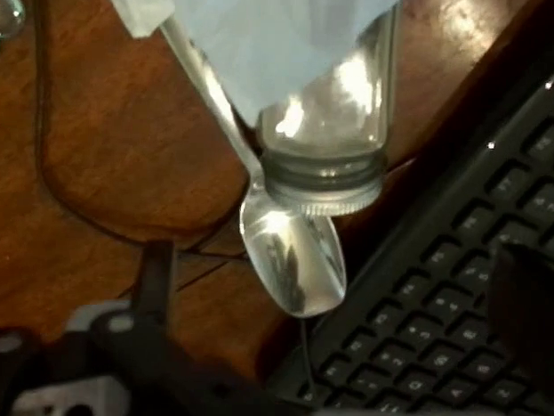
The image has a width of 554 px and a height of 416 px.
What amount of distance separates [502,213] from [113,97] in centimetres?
15.3

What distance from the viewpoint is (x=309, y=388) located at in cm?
30.3

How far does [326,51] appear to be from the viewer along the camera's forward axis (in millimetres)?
168

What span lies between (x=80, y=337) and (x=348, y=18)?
0.101 m

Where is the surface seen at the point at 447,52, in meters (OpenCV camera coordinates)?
(0.059, -0.055, 0.237)

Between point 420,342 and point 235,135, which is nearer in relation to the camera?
point 235,135

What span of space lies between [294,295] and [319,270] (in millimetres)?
15

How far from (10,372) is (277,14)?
0.110 meters

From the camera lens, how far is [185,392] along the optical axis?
9.1 centimetres

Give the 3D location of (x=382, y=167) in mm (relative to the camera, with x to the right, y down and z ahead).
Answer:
(34, -13, 217)

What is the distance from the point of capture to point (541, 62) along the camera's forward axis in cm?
22.3

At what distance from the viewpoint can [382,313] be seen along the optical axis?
275 millimetres

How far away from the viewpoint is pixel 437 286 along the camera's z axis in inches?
10.66

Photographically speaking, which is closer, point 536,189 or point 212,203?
point 536,189

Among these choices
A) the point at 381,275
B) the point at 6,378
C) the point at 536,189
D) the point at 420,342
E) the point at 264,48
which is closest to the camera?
the point at 6,378

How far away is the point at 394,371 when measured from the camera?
0.299 metres

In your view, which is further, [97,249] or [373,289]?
[97,249]

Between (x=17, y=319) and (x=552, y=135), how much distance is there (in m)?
0.254

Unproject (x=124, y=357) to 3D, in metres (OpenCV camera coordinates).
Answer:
(-0.025, 0.025, 0.106)

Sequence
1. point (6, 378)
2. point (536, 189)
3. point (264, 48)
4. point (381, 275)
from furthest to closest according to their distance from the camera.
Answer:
1. point (381, 275)
2. point (536, 189)
3. point (264, 48)
4. point (6, 378)

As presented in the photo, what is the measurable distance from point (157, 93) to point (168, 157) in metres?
0.028

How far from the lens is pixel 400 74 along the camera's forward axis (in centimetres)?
24.2

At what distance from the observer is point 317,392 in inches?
11.96
